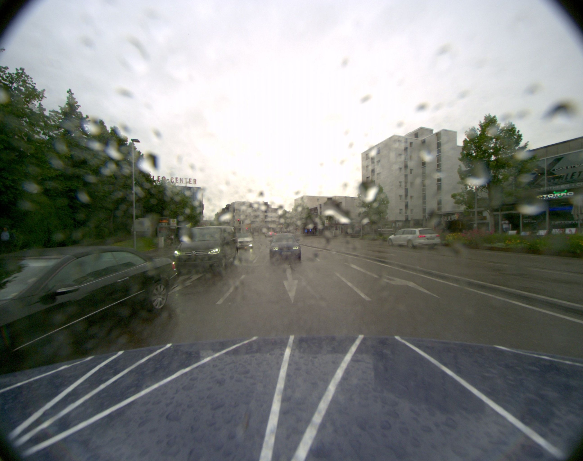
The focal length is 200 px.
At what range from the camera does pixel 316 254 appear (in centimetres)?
1346

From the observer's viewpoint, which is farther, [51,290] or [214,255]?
[214,255]

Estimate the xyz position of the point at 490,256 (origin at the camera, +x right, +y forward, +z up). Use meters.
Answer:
(10.11, 10.47, -1.19)

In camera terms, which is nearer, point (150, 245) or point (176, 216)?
point (150, 245)

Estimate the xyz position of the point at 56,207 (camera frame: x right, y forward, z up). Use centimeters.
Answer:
(-1846, 1600, 195)

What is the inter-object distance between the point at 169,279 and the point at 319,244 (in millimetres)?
18381

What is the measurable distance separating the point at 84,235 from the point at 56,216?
10.9 feet

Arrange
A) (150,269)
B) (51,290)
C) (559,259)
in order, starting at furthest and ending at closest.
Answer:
(559,259)
(150,269)
(51,290)

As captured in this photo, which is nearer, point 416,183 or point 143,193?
point 143,193

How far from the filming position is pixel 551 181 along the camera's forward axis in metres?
17.2

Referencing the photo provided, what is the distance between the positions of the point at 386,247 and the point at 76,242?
2747 centimetres

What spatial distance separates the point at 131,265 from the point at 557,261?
14.8 m

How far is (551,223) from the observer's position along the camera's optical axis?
17.3 meters

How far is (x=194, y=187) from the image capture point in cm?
4580

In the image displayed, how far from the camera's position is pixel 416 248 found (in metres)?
14.1

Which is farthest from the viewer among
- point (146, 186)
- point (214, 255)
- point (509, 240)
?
point (146, 186)

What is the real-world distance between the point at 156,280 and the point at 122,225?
34333mm

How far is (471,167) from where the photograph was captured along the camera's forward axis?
60.9 feet

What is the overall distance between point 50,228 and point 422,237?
2645cm

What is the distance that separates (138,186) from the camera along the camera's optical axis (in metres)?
27.5

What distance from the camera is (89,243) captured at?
1936 cm

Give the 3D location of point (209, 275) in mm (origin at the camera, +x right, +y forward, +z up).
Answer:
(-3342, 8210, -1709)

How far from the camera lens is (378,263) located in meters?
9.53
